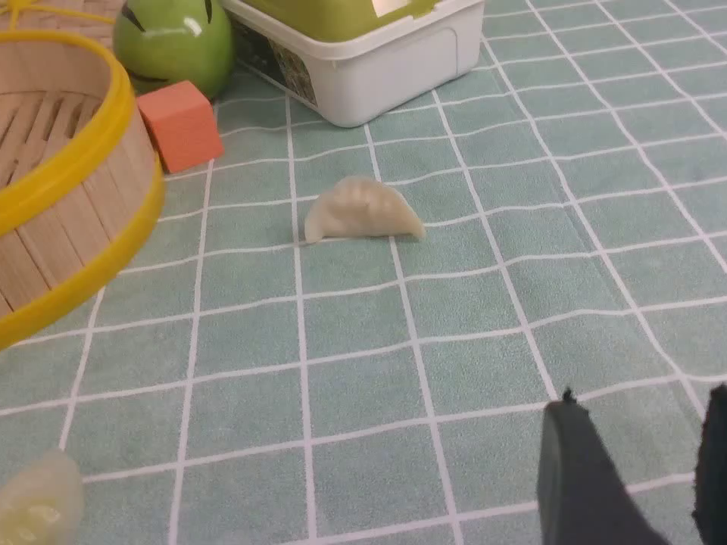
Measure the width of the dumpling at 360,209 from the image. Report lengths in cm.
2.9
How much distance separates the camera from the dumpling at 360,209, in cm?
33.5
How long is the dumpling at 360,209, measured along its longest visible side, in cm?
4.9
